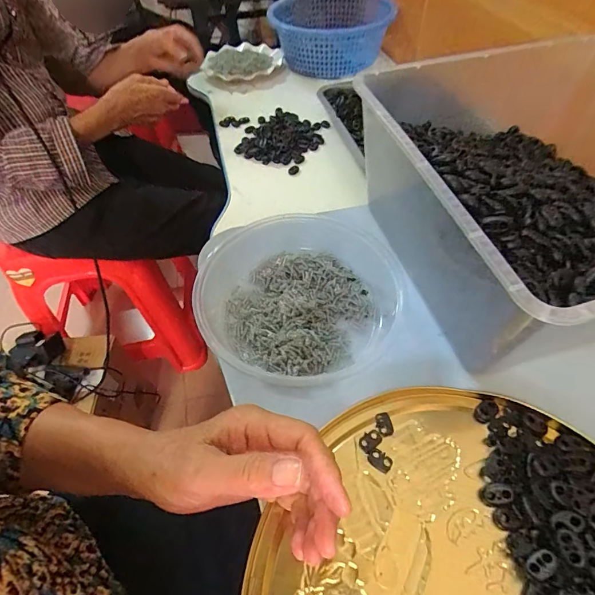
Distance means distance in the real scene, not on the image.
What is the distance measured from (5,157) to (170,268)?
0.74 m

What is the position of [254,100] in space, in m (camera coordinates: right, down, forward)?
(-0.092, -0.423, 0.826)

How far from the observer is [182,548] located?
39.2cm

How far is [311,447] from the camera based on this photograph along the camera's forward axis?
0.22m

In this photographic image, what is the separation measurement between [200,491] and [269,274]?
0.750ft

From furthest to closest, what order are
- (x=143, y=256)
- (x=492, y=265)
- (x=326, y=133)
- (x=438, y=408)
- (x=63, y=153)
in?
(x=143, y=256)
(x=326, y=133)
(x=63, y=153)
(x=438, y=408)
(x=492, y=265)

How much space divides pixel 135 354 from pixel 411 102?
899 mm

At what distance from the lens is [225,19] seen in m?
1.35

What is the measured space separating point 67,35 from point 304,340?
2.930 feet

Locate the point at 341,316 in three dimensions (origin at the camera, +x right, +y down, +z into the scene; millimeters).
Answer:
(44, 19, 380)

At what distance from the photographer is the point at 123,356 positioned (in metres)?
1.04

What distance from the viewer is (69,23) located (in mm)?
789

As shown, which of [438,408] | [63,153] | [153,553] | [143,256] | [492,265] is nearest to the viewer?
[492,265]

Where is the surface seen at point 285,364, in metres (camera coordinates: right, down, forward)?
(-0.011, 0.060, 0.345)

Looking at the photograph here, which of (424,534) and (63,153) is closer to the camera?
(424,534)

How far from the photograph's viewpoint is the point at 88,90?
2.828ft

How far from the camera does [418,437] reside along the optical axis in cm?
31.3

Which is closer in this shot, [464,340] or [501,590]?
[501,590]

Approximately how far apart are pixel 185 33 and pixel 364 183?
45.6 centimetres

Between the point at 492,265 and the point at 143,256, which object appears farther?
the point at 143,256

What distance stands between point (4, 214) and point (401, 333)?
0.71 meters

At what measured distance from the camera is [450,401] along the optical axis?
0.33 metres

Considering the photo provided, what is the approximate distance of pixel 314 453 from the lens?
0.728ft
